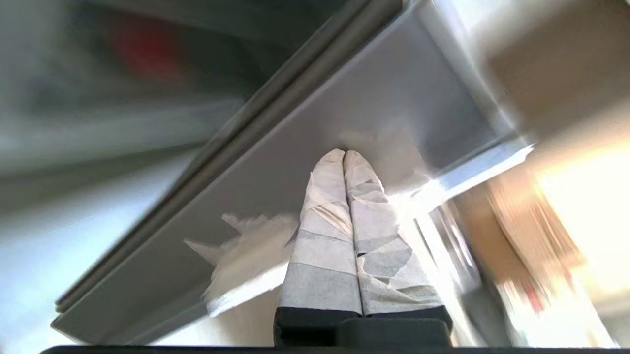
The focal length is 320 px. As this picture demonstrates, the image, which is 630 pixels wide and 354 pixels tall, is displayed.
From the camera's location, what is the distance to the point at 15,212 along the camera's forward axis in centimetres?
36.5

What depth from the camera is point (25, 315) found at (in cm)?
53.8

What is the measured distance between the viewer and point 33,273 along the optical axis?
45.2 centimetres
